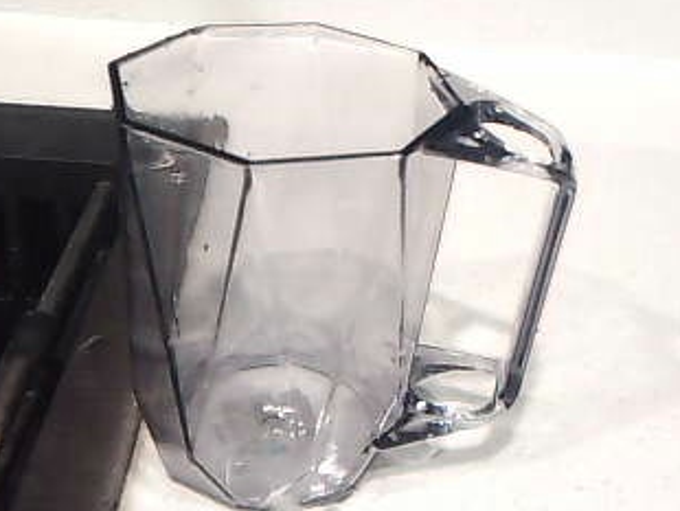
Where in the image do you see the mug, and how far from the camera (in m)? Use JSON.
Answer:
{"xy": [314, 259], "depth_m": 0.212}

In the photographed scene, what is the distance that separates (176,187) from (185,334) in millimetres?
39

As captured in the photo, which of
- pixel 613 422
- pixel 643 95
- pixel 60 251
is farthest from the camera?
pixel 643 95

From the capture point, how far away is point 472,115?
0.720 feet

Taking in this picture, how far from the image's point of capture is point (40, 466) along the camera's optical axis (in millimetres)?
254

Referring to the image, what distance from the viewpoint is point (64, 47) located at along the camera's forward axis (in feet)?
1.637

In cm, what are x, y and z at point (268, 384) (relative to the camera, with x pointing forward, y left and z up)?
(23.5, 1.6, -2.9)

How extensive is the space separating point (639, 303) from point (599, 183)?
0.088 meters

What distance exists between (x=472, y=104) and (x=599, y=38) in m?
0.335

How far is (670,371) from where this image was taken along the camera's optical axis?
0.306m

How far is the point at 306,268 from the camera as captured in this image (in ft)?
0.702

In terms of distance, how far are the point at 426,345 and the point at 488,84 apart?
0.737ft

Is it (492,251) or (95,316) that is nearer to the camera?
(95,316)

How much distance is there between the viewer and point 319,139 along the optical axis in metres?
0.246

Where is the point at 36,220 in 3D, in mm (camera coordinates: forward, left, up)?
(400, 119, 14)

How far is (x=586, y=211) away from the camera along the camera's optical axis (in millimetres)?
391

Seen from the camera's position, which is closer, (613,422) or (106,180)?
(613,422)

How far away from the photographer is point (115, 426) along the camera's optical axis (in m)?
0.268
